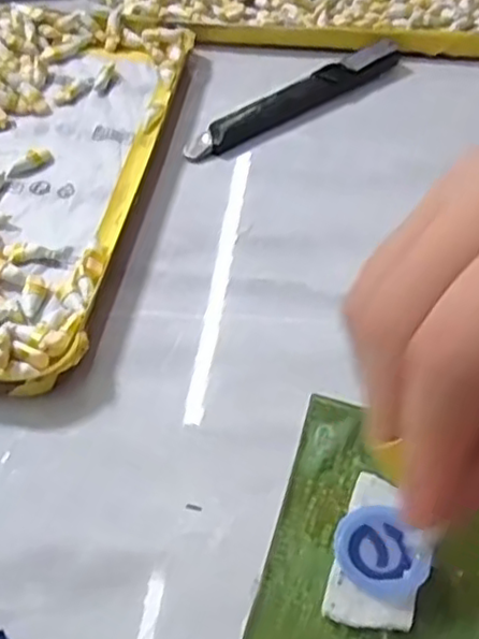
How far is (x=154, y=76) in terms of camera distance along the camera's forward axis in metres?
0.37

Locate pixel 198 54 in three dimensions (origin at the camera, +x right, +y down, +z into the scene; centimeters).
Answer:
(-2.3, -14.3, 38.9)

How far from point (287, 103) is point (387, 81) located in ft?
0.20

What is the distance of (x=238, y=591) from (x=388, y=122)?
24.5 centimetres

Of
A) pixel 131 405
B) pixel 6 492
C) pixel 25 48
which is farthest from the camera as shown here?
pixel 25 48

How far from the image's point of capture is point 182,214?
311mm

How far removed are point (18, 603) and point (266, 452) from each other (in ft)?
0.31

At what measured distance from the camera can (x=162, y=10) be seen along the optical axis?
389 mm

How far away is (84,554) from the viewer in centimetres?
20.4

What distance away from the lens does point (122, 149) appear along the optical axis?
32.9 cm

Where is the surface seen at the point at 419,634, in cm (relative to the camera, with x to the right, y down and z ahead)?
(5.1, 8.9, 18.9)

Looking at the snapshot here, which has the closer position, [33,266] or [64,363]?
[64,363]

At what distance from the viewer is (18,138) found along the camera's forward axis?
1.105 ft

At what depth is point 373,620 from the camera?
0.19m

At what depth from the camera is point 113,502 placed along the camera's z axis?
0.22m

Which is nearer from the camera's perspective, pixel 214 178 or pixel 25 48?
pixel 214 178

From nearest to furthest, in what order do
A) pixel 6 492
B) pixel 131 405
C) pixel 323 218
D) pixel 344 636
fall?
1. pixel 344 636
2. pixel 6 492
3. pixel 131 405
4. pixel 323 218

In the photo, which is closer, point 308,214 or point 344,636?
point 344,636

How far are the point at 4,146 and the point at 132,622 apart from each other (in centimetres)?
23.3

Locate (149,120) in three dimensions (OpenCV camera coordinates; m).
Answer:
(-0.043, -0.095, 0.340)

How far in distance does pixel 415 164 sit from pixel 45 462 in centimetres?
22.1

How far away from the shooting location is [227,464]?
0.755ft

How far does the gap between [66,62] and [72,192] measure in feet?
0.35
